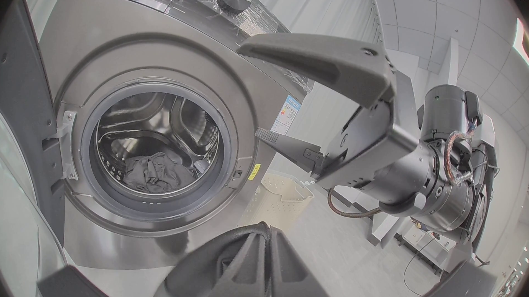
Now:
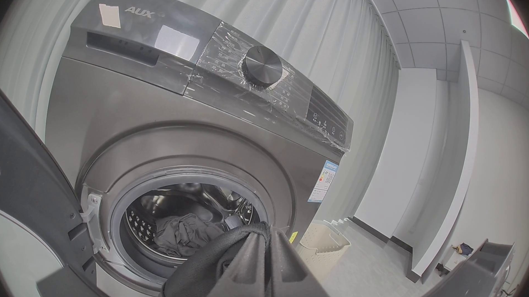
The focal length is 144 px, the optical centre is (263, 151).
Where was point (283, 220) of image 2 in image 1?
[246, 150]
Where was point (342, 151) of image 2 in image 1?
[305, 91]
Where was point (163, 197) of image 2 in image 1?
[133, 140]
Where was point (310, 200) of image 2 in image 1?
[272, 131]
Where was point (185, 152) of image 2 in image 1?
[158, 63]
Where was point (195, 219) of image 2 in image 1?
[164, 158]
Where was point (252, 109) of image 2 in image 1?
[221, 30]
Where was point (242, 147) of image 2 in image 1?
[209, 64]
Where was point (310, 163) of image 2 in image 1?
[272, 92]
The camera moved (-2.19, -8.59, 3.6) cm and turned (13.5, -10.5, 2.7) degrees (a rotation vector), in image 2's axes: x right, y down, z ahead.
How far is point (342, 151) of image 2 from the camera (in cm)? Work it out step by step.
Match in image 1: (305, 91)
Lens distortion: too large to triangulate
Depth by eye ≈ 33.9 cm
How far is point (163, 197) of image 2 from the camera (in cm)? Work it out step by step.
Match in image 1: (133, 140)
Lens distortion: too large to triangulate
Depth by eye ≈ 45.4 cm
